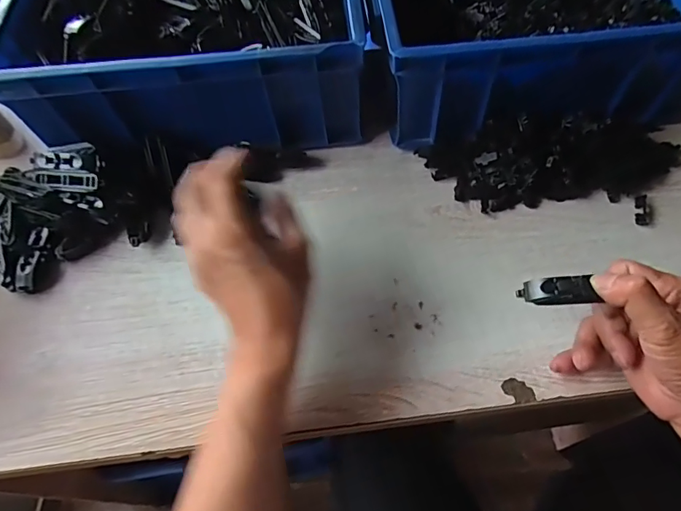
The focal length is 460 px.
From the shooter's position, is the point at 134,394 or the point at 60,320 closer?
the point at 134,394

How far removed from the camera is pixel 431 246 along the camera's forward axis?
0.448 m

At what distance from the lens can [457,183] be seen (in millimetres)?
473

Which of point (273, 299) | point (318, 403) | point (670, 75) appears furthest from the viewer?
point (670, 75)

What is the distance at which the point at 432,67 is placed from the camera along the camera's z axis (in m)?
0.413

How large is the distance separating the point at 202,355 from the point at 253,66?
0.256m

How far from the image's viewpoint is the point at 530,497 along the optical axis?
1007mm

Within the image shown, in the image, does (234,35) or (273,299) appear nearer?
(273,299)

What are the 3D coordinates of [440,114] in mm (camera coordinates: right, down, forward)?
(107, -150, 482)

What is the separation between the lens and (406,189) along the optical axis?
1.571ft

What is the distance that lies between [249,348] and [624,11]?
1.678 feet

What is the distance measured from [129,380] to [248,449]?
0.154 m

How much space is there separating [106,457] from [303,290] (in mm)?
203

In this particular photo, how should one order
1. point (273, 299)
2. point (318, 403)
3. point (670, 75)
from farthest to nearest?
point (670, 75) → point (318, 403) → point (273, 299)

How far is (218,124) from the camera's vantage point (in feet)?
1.598

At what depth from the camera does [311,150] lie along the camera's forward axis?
49.7 cm

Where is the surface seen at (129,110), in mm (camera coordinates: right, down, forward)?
(-203, -140, 465)

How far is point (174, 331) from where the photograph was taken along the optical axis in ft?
1.383

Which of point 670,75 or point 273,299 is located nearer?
point 273,299

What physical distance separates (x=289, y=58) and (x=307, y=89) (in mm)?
38

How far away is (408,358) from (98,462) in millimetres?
255

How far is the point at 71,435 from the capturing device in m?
0.382

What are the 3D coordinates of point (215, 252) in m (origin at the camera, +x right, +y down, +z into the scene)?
(-0.085, -0.002, 0.325)
